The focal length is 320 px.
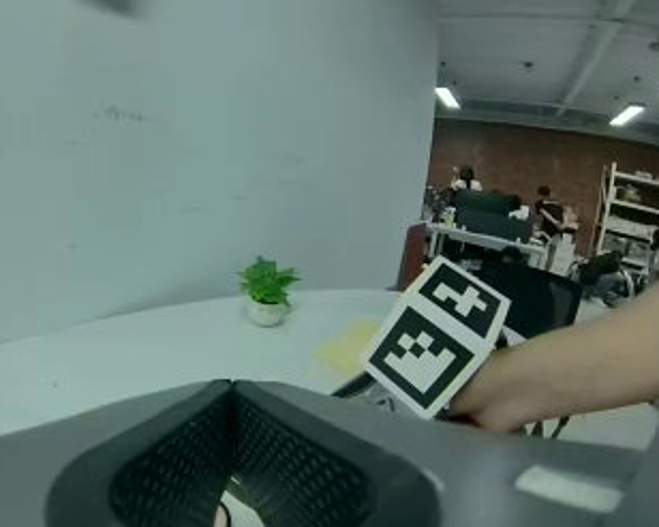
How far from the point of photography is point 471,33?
2976 millimetres

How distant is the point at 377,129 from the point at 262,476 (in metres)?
1.227

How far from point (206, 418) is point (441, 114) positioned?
5756 millimetres

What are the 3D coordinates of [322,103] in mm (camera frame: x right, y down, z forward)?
(-5, -418, 800)

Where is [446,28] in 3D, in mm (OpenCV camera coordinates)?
(1373, -2394, 2979)

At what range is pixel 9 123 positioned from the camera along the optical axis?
0.229 m

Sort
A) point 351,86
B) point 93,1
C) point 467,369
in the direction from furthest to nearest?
point 351,86
point 93,1
point 467,369

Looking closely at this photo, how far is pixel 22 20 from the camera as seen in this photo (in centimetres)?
19.7

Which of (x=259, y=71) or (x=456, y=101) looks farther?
(x=456, y=101)

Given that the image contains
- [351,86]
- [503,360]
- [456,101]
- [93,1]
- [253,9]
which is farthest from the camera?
[456,101]

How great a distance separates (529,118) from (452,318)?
578.6 cm

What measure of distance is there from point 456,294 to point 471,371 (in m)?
0.053

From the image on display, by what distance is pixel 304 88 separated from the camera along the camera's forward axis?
0.719 metres

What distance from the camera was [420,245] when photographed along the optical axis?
212.5 cm

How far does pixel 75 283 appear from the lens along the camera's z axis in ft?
1.199

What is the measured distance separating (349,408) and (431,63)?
2070mm

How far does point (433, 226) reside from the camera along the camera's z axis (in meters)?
3.584

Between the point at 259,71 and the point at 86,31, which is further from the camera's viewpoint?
the point at 259,71

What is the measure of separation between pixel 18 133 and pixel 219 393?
401 mm

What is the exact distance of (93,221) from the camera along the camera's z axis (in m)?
0.366

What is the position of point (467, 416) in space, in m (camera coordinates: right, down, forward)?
(0.107, 0.114, 0.239)

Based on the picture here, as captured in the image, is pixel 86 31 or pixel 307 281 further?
pixel 307 281

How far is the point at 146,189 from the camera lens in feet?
1.413
